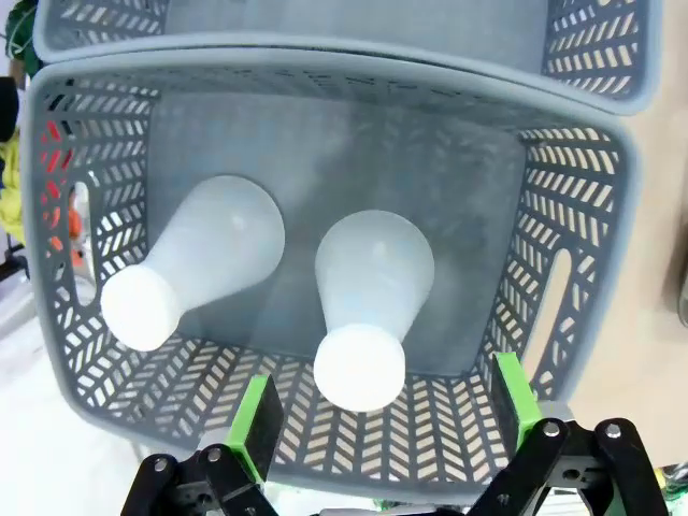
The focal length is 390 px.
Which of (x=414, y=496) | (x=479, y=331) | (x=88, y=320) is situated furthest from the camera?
(x=479, y=331)

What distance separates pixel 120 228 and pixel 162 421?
5.64 inches

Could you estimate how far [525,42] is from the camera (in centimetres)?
22.1

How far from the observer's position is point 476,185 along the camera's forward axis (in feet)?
0.85

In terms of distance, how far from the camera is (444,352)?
30.6 cm

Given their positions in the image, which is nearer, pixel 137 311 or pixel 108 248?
pixel 137 311

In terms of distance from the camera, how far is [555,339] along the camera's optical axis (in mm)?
186

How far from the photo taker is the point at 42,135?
164mm

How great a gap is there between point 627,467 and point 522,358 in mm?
163

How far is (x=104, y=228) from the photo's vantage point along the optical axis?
0.787 feet

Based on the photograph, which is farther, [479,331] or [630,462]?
[479,331]

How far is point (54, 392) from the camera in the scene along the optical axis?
106.6 centimetres

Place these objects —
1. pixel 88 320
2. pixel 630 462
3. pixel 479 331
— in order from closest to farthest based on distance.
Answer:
1. pixel 630 462
2. pixel 88 320
3. pixel 479 331

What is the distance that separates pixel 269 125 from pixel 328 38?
5.43 inches

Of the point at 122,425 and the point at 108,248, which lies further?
the point at 108,248

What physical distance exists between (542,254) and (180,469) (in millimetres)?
218

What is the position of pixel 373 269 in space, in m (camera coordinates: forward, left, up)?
(0.215, -0.015, -0.003)

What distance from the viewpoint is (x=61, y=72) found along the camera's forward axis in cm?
14.1

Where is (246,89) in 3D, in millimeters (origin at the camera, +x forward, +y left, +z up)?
(233, 65, 114)

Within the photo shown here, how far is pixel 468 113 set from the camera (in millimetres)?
209

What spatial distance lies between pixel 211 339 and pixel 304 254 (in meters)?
0.12

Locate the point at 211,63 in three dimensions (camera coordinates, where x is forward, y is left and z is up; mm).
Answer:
(141, 56, 83)

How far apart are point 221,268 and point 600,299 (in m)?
0.20
